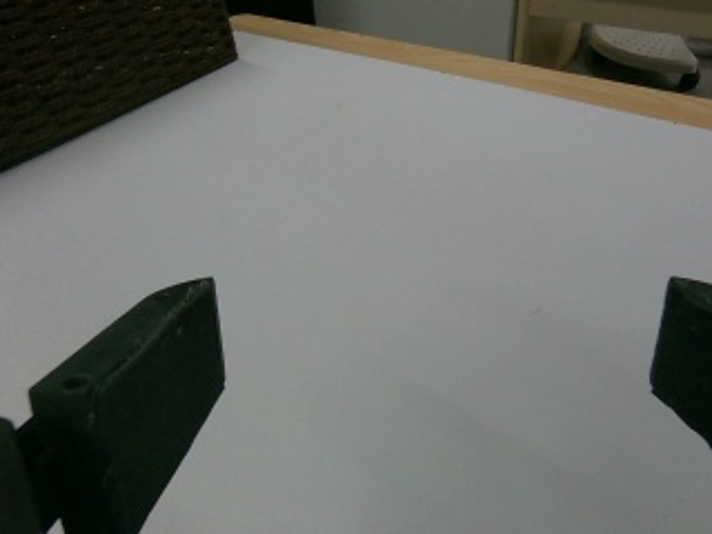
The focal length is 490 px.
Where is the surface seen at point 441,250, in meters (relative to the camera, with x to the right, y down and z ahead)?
(0.049, -0.009, 0.273)

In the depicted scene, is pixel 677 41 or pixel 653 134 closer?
pixel 653 134

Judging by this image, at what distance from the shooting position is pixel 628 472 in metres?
0.173

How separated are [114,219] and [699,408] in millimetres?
341

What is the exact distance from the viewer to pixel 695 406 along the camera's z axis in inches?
3.07

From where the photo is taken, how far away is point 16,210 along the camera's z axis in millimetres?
354

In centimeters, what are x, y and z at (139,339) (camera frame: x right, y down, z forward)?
(-3.2, 1.1, 7.5)

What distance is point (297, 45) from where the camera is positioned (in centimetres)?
53.2

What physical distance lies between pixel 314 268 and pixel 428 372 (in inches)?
3.66

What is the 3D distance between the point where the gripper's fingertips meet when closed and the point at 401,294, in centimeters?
14.2

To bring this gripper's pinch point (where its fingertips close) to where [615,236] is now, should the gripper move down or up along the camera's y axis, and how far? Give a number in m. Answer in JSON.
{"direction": "up", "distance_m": 0.023}

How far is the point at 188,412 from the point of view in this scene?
8.5 cm

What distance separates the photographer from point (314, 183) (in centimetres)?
33.5

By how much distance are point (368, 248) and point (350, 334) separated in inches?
2.47

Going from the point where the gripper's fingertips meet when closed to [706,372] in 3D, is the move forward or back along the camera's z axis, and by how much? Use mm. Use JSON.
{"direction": "back", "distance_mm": 37}

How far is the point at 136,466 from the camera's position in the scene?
71mm

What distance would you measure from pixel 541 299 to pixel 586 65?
6.068 ft

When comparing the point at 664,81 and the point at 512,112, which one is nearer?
the point at 512,112

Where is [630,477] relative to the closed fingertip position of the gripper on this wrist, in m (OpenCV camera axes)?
(0.085, 0.072, 0.061)

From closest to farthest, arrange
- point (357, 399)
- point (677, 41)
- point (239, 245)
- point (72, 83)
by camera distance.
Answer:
1. point (357, 399)
2. point (239, 245)
3. point (72, 83)
4. point (677, 41)

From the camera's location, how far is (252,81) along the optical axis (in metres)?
0.474

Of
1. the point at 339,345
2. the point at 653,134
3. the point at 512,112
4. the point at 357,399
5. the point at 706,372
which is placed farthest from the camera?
the point at 512,112

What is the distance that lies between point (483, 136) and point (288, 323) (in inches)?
8.22

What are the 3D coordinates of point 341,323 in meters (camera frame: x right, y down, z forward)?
(-0.007, 0.028, 0.244)

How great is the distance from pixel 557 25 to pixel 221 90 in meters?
1.490

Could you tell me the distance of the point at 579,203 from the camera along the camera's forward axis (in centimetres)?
28.7

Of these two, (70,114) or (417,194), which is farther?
(70,114)
